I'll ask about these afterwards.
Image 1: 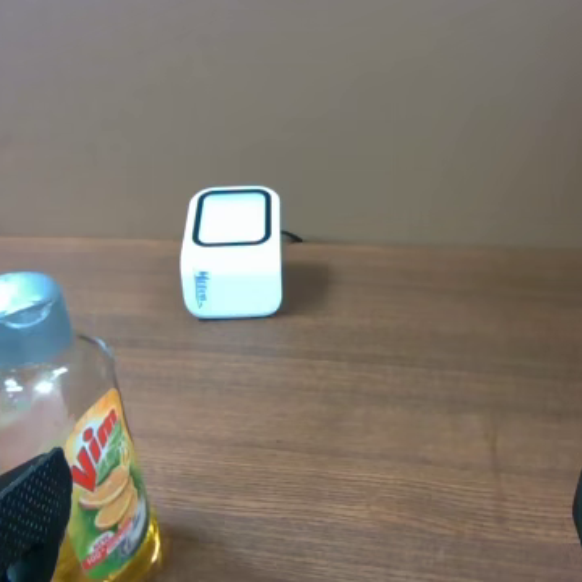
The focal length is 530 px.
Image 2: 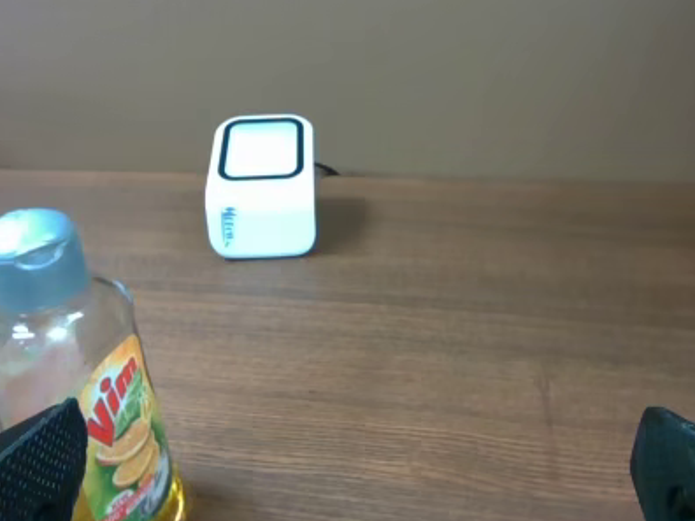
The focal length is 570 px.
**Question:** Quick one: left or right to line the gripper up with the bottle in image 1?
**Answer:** Left

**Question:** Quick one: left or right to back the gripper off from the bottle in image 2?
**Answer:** Right

